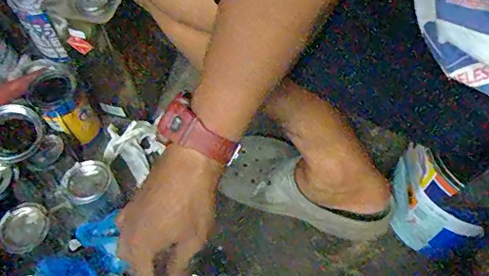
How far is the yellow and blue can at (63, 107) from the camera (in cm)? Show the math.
Endpoints: (41, 75), (93, 139)
Physical size ≈ 13.5 cm
Size in pixels = √((93 - 41)² + (139 - 75)²) = 82 px
Focal length ≈ 440 px
Distance from the camera = focal length × physical size / size in pixels = 440 × 13.5 / 82 = 72.4 cm
